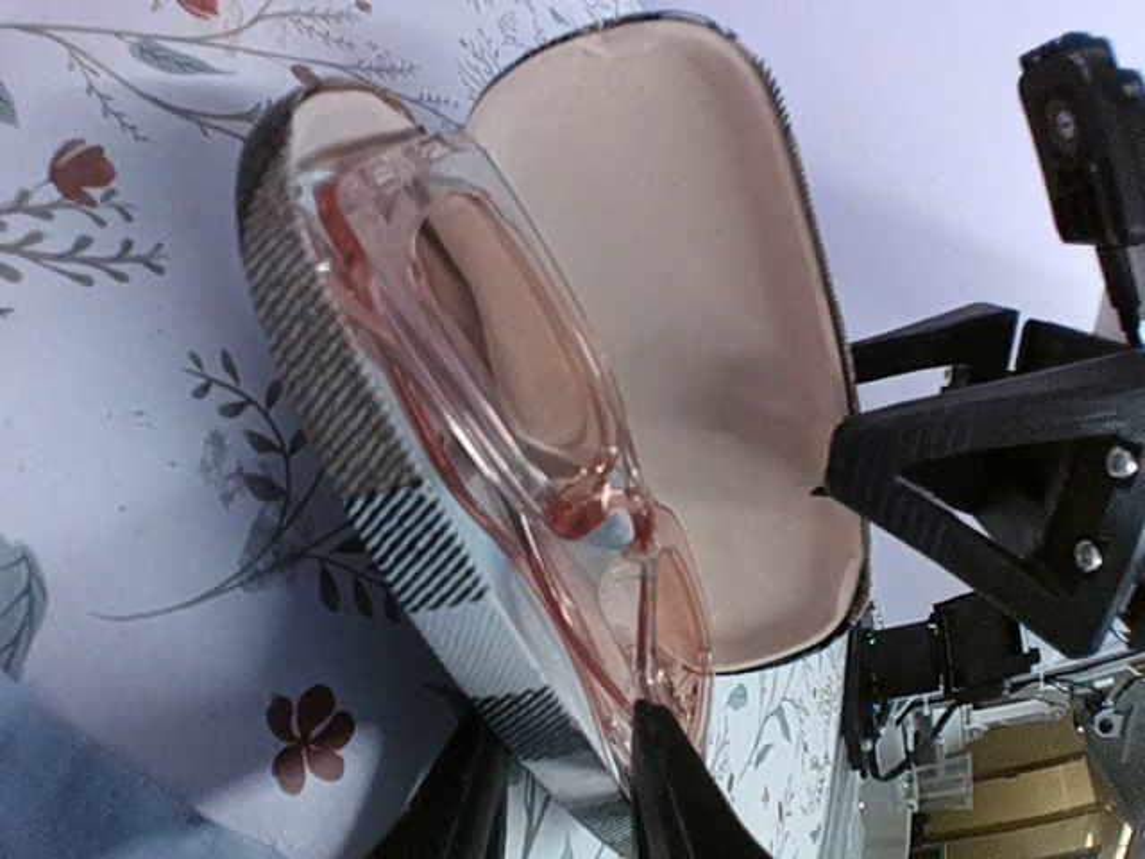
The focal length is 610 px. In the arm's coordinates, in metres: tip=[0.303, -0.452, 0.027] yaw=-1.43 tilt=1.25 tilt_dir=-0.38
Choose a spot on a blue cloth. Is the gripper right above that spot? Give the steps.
Blue cloth: at (126, 806)
Going straight down, the gripper lands at: (467, 728)
Offset right in the image ≈ -0.063 m
Offset up in the image ≈ -0.017 m
Image right, in the arm's axes = (cos(yaw), sin(yaw)) = (cos(-1.43), sin(-1.43)) = (0.140, -0.990)
Image up, in the arm's axes = (-sin(yaw), cos(yaw)) = (0.990, 0.140)
Move = offset right * image right + offset up * image up = -0.063 * (0.140, -0.990) + (-0.017) * (0.990, 0.140) = (-0.026, 0.060) m
New position = tip + move = (0.303, -0.452) + (-0.026, 0.060) = (0.277, -0.392) m
Length of the move = sqrt((-0.026)^2 + 0.060^2) = 0.065 m
Lined up (within 0.02 m)? 0.065 >= 0.02, so no
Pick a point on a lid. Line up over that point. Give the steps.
Lid: at (637, 135)
Going straight down, the gripper lands at: (467, 728)
Offset right in the image ≈ -0.034 m, after correcting for the viewing angle (in raw pixels, the point is right of the landing spot)
Offset up in the image ≈ 0.089 m
Image right, in the arm's axes = (cos(yaw), sin(yaw)) = (cos(-1.43), sin(-1.43)) = (0.140, -0.990)
Image up, in the arm's axes = (-sin(yaw), cos(yaw)) = (0.990, 0.140)
Move = offset right * image right + offset up * image up = -0.034 * (0.140, -0.990) + 0.089 * (0.990, 0.140) = (0.083, 0.046) m
New position = tip + move = (0.303, -0.452) + (0.083, 0.046) = (0.386, -0.406) m
Length of the move = sqrt(0.083^2 + 0.046^2) = 0.095 m
Lined up before moving (within 0.02 m)? 0.095 >= 0.02, so no
